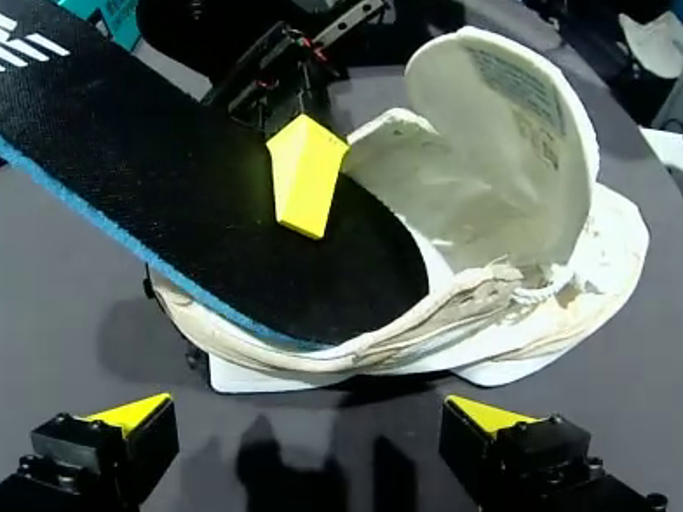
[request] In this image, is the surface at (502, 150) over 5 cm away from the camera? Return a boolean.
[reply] True
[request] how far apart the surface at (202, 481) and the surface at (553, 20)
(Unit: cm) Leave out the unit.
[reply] 306.9
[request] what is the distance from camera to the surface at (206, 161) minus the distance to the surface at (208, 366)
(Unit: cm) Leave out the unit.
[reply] -9.5
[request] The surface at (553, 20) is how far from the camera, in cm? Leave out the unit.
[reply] 196.2
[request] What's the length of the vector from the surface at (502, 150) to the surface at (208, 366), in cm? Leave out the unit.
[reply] 19.0
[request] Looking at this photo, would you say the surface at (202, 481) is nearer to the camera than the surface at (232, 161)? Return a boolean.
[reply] False
